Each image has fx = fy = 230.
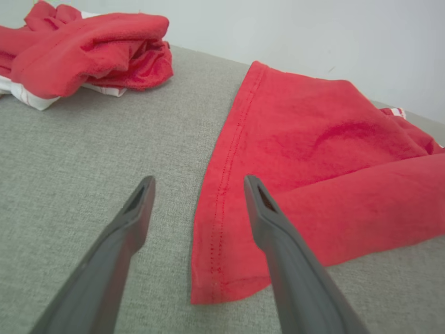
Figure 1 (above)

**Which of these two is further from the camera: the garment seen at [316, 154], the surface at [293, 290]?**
For the garment seen at [316, 154] versus the surface at [293, 290], the deeper object is the garment seen at [316, 154].

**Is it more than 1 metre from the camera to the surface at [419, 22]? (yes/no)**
no

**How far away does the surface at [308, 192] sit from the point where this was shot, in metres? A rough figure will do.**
From the viewpoint of this photo, the surface at [308, 192] is 0.15 metres away.

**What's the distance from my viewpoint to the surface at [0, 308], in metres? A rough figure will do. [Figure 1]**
The surface at [0, 308] has a depth from the camera of 0.09 metres.

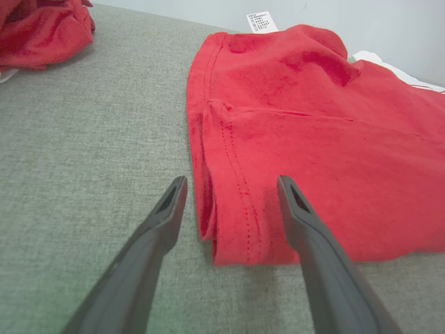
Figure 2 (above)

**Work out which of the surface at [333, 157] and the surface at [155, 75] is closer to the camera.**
Measured from the camera, the closer of the surface at [333, 157] and the surface at [155, 75] is the surface at [333, 157].

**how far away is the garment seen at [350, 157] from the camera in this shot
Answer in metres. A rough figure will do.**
In camera coordinates, the garment seen at [350, 157] has a depth of 0.14 metres.

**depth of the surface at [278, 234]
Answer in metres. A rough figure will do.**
The camera sees the surface at [278, 234] at a depth of 0.10 metres.

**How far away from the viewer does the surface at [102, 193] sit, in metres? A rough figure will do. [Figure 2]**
Relative to the camera, the surface at [102, 193] sits at a depth of 0.11 metres.

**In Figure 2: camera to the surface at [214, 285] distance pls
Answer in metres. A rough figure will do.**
The surface at [214, 285] lies at roughly 0.10 metres from the camera.

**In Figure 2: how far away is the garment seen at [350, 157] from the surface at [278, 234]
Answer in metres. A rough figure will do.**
The actual distance between the surface at [278, 234] and the garment seen at [350, 157] is close to 0.08 metres.

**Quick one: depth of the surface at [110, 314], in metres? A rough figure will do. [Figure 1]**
The distance between the camera and the surface at [110, 314] comes out to 0.06 metres.

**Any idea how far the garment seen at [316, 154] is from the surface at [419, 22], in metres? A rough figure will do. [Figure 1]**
Taking depth into account, the garment seen at [316, 154] and the surface at [419, 22] are 0.53 metres apart.

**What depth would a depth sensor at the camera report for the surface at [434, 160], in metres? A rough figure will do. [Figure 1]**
The z-distance from the camera to the surface at [434, 160] is 0.19 metres.

